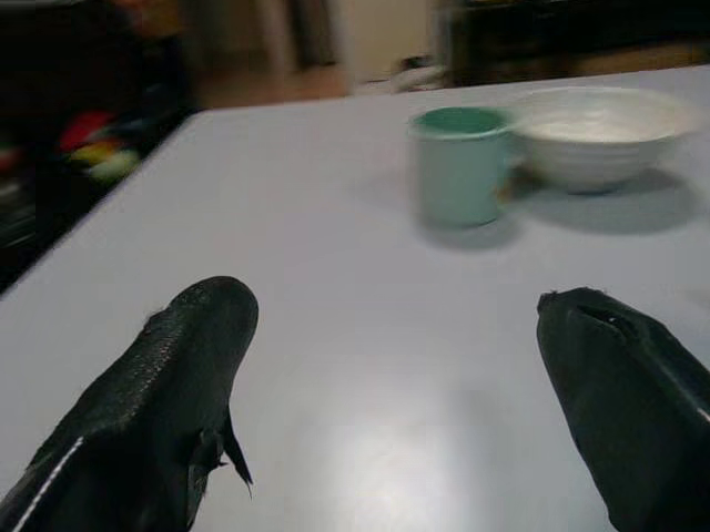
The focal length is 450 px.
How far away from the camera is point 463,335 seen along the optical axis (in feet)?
0.91

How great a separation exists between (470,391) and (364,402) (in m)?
0.06

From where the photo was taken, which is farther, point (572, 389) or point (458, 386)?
point (458, 386)

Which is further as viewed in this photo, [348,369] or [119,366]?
[348,369]

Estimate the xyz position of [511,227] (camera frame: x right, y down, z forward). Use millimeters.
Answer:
(126, -33, 373)

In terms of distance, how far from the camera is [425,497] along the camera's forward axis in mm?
198

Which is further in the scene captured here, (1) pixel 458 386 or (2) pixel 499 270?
(2) pixel 499 270

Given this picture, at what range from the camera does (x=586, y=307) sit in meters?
0.09

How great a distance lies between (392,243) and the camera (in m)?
0.37

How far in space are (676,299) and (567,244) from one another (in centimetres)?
8.4

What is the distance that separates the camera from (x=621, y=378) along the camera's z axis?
0.07 metres

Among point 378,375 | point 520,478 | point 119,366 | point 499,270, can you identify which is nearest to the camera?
point 119,366

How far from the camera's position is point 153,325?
76 millimetres

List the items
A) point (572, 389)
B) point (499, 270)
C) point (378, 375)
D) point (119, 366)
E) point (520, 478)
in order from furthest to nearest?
1. point (499, 270)
2. point (378, 375)
3. point (520, 478)
4. point (572, 389)
5. point (119, 366)

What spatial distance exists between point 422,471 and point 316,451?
0.05 metres

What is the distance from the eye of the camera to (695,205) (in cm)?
37.4

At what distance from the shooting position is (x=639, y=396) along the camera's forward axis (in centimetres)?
6.9

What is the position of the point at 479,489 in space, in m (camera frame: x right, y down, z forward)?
(0.053, 0.097, 0.198)

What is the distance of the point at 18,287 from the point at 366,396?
322 mm

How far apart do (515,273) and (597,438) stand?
25.5cm

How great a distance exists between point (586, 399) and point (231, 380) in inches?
2.65

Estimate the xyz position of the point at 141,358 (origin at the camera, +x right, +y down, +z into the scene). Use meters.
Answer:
(-0.032, 0.013, 0.066)

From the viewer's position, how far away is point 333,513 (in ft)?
0.64
